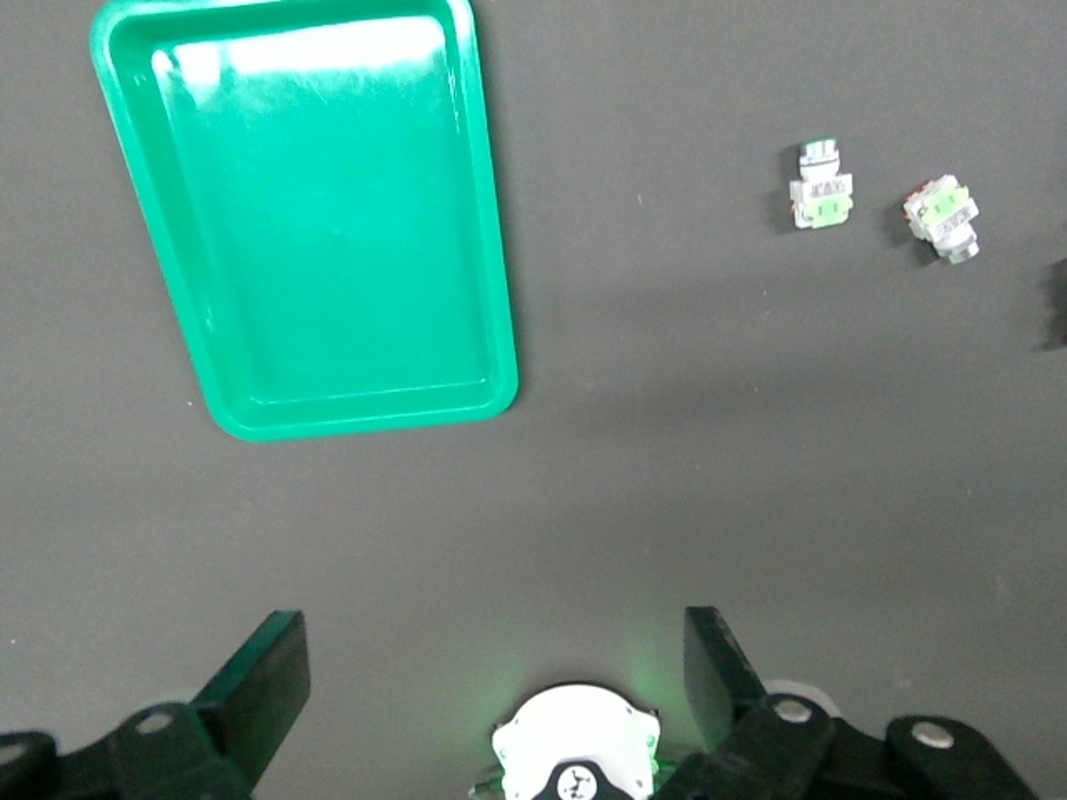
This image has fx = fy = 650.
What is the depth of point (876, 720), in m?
0.73
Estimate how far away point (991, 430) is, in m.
0.59
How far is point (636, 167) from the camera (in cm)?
49.7
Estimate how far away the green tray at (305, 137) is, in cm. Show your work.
True span: about 26.0 cm
Edges: (149, 227), (492, 186)
Span in the image = sqrt((492 - 149)^2 + (227 - 186)^2) = 345 px
Depth = focal length * true span / span in the image = 650 * 26.0 / 345 = 49.0 cm
